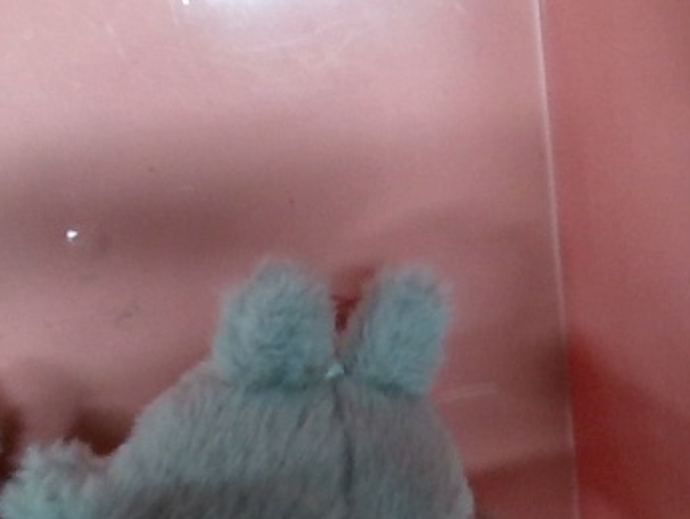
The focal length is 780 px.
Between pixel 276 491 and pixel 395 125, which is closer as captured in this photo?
pixel 276 491

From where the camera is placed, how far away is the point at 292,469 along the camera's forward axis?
0.140 m

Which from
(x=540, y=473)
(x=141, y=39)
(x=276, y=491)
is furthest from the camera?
(x=540, y=473)

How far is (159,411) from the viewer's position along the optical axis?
15.1cm

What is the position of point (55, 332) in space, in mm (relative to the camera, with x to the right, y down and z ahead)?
(-70, 18, 186)

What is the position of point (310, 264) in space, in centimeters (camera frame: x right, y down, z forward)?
(-0.8, 0.1, 18.4)

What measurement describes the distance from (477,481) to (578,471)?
2.6cm

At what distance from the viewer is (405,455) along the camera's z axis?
0.149m

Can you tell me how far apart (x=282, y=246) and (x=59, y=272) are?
0.175ft

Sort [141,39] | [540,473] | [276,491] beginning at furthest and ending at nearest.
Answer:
1. [540,473]
2. [141,39]
3. [276,491]

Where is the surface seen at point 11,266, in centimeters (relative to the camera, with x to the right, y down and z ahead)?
(-7.9, 0.2, 18.2)

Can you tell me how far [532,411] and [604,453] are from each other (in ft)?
0.073

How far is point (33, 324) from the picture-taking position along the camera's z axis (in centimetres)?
18.6

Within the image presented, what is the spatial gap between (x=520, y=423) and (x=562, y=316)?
30 mm

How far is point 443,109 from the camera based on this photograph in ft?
0.578

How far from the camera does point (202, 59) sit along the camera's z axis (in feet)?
0.563

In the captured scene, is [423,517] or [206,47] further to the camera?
[206,47]

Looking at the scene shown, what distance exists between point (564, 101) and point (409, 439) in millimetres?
78

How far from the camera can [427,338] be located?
0.528ft

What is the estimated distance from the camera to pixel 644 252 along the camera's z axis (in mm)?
142

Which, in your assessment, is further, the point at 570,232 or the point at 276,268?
the point at 570,232

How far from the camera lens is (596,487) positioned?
0.186 m

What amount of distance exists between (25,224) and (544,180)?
0.395 ft
